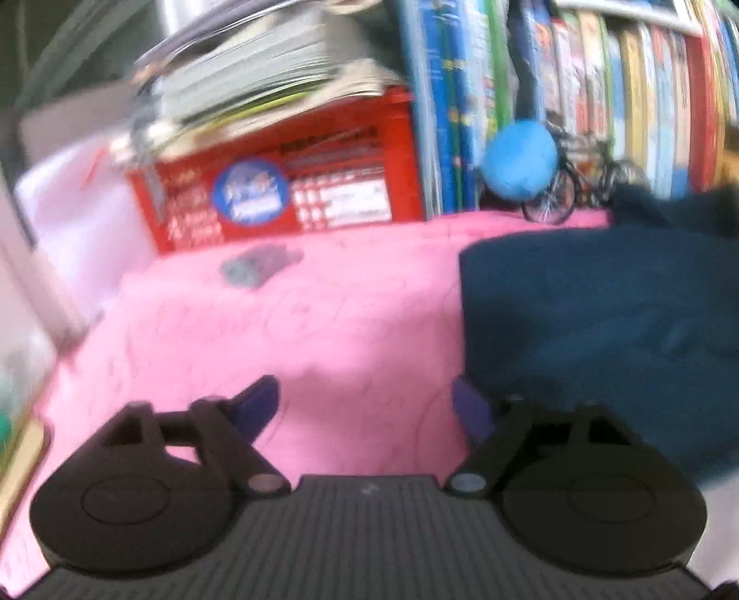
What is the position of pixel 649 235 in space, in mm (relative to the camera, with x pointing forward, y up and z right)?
(199, 50, 218)

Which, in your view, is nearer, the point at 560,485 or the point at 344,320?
the point at 560,485

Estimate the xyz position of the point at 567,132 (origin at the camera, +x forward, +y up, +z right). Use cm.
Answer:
(28.7, 17.5, 20.7)

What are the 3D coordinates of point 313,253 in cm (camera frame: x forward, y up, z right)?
(32.4, 4.4, -5.3)

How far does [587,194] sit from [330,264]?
27.3 cm

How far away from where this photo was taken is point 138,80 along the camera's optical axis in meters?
0.34

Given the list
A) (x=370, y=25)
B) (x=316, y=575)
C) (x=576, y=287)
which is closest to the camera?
(x=316, y=575)

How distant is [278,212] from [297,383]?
0.753 ft

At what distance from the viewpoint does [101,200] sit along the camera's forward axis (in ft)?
1.08

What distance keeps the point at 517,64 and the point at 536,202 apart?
0.14 meters

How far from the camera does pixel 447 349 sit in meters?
0.19

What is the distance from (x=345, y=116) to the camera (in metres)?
0.28

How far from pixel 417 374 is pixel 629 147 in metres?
0.36

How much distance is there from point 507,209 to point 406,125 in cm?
12.7

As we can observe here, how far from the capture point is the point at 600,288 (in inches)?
6.69

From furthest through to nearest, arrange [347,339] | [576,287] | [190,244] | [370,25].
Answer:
[190,244] > [370,25] > [347,339] > [576,287]

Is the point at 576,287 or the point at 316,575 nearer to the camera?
the point at 316,575

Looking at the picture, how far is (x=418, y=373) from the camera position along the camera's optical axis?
0.595 ft

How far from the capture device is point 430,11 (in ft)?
0.74

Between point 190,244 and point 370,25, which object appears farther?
point 190,244

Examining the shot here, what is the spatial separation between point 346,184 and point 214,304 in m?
0.17

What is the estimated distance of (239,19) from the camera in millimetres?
218

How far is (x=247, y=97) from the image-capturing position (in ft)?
0.79
